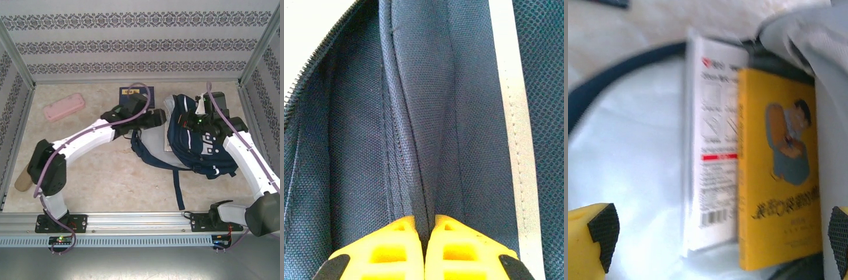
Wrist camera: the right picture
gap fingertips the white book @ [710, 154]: 18.0 centimetres
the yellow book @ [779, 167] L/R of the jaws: right
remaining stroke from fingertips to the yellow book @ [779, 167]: 17.6 centimetres
